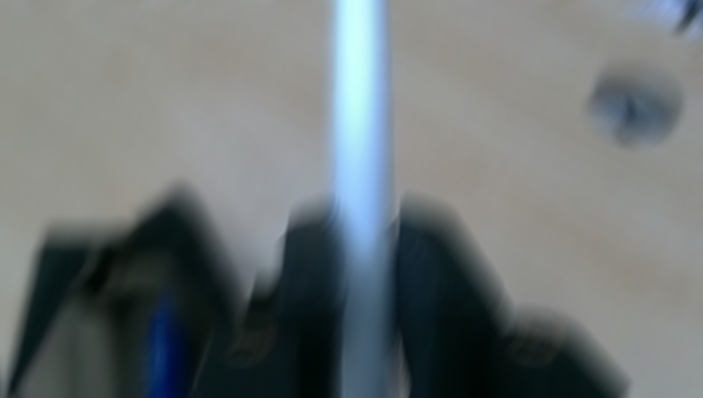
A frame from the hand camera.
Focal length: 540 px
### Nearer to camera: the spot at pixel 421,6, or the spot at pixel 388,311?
The spot at pixel 388,311 is closer.

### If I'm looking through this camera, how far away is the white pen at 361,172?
Around 10.2cm.

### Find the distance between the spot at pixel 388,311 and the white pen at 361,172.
They're about 2.6cm apart.

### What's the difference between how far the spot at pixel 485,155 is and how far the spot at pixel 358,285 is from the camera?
I'd say 21.2cm.

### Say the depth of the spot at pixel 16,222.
That's 27.7cm.

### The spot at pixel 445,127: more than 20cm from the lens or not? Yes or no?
yes

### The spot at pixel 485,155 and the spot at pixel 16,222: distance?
25.9cm or so.

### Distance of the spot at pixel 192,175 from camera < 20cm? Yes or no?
no

